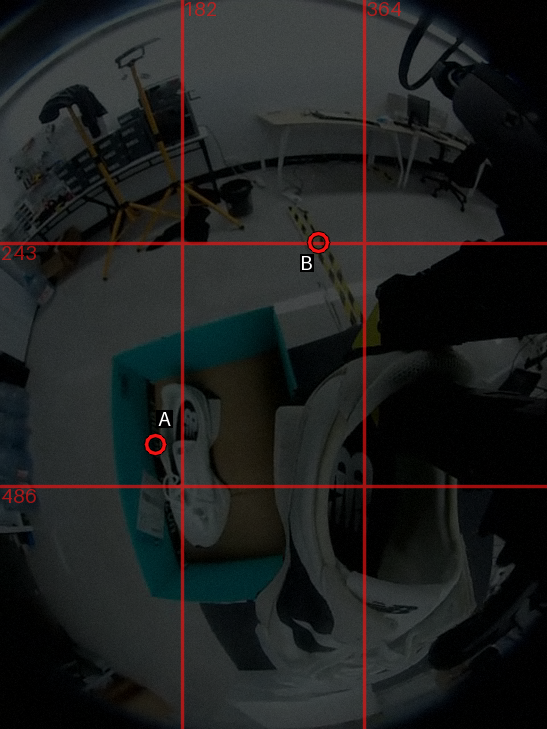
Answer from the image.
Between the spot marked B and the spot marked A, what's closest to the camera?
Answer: Pretty sure it's the spot marked A.
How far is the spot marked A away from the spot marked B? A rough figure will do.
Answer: Approximately 1.7 m.
